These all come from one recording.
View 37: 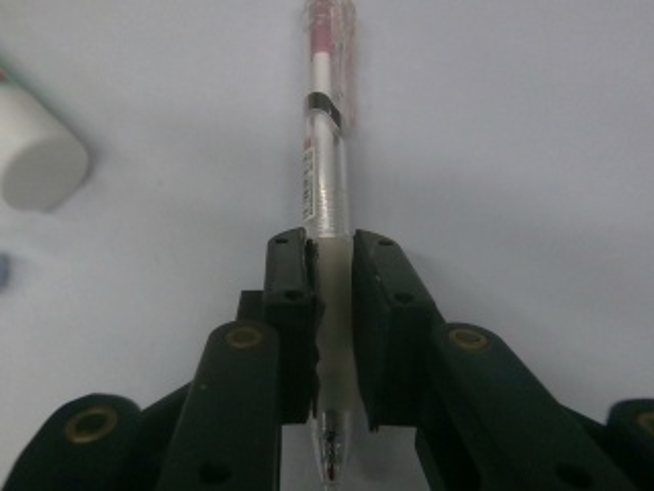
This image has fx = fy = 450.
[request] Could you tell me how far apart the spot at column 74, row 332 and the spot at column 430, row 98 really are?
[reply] 12.5cm
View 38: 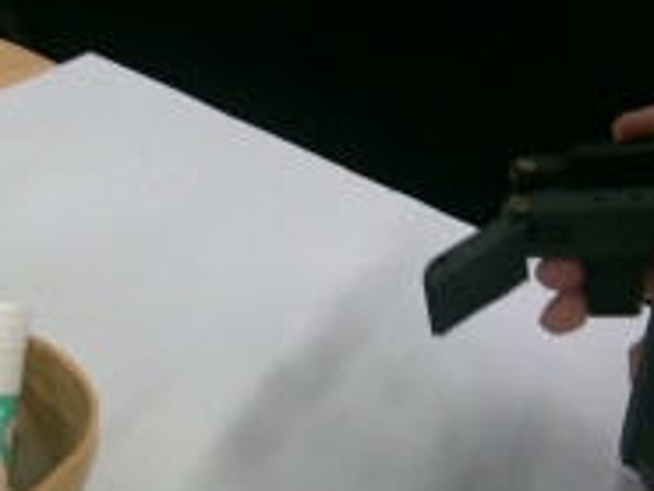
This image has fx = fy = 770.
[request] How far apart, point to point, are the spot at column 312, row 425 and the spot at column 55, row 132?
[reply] 25.7cm
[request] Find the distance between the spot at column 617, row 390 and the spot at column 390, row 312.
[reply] 12.4cm
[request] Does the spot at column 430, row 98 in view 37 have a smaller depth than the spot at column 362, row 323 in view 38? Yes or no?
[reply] Yes
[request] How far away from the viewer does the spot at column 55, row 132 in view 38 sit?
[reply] 46.4cm
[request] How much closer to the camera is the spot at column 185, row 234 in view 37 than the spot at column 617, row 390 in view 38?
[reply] 31.0cm
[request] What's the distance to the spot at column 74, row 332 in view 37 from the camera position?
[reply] 11.3cm
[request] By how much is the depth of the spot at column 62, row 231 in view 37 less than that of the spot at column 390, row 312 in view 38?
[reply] 30.1cm
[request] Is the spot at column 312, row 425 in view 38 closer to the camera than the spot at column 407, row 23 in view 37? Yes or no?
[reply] No
